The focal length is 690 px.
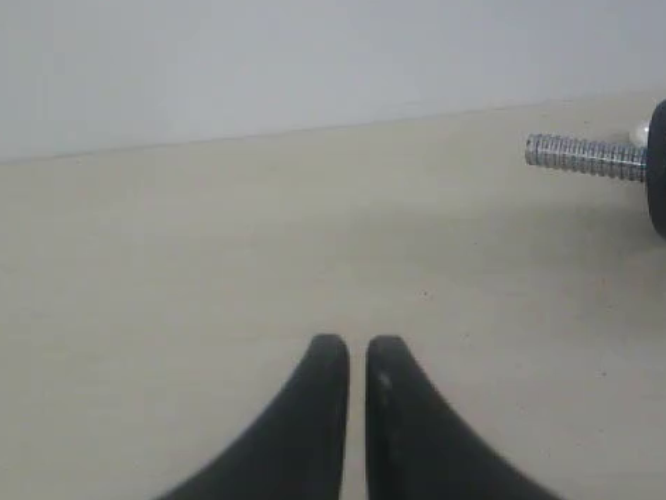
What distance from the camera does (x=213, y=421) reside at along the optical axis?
0.374 m

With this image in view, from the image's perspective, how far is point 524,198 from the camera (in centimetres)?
52.6

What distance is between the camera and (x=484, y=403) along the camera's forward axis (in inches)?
14.09

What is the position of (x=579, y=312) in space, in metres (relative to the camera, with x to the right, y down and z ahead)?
(0.146, 0.037, 0.407)

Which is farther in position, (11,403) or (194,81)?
(194,81)

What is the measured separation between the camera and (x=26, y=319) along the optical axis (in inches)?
18.74

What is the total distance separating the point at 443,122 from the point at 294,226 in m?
0.217

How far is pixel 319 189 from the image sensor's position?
0.579m

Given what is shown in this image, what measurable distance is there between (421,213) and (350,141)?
15.7 centimetres

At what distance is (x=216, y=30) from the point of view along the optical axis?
2.090 feet

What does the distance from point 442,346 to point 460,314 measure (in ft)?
0.105

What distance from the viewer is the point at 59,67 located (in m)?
0.659

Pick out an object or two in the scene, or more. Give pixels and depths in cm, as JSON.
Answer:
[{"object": "bar", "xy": [590, 157], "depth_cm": 47.0}]

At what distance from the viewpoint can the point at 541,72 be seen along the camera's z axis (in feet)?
2.156

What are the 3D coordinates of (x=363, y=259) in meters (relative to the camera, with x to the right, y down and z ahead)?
(0.021, 0.006, 0.484)

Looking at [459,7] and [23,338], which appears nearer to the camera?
[23,338]

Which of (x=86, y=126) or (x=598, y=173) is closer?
(x=598, y=173)

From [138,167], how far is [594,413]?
47.3 centimetres
